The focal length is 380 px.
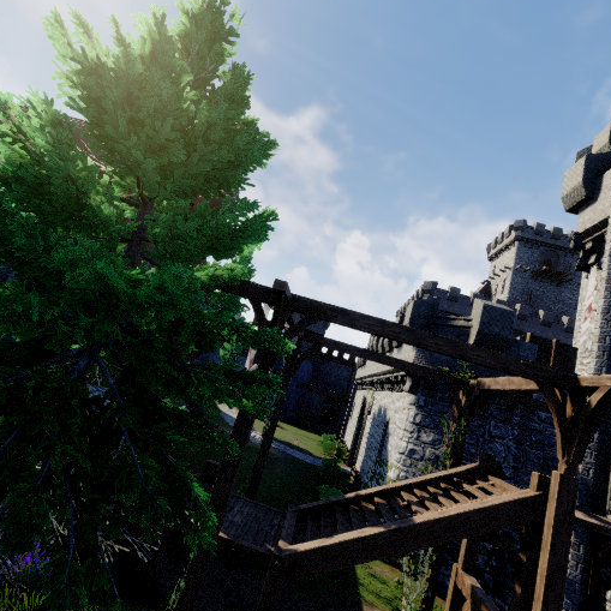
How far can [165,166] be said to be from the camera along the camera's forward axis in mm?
4798

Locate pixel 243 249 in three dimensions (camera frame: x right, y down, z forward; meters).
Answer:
(-1.05, -0.95, 6.39)

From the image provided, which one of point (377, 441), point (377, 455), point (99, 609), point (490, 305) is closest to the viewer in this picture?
point (99, 609)

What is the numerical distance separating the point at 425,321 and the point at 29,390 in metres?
17.0

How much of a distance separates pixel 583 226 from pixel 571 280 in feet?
164

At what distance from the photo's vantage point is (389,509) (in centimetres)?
1031

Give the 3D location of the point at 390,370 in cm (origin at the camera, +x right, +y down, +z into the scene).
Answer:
(527, 399, 2399)

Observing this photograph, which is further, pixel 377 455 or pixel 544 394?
pixel 377 455

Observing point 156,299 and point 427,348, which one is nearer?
point 156,299

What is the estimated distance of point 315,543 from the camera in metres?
8.54

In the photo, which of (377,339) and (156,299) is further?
(377,339)

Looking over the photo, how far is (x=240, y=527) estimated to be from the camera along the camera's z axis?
9.46 meters

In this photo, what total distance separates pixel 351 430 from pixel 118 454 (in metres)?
41.5

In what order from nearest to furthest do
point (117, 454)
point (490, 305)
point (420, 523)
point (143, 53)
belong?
point (117, 454) → point (143, 53) → point (420, 523) → point (490, 305)

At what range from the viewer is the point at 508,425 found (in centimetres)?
1635

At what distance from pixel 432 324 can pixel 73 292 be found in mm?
17112

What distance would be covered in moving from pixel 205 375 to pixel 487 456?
10.0 m

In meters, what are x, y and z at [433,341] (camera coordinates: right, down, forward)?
(2.62, 0.73, 7.92)

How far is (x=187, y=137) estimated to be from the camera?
4.57 metres

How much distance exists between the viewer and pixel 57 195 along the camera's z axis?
159 inches

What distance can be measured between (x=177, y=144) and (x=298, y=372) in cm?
5583

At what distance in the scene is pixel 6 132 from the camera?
3.65 m

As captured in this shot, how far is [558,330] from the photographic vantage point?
5011 cm
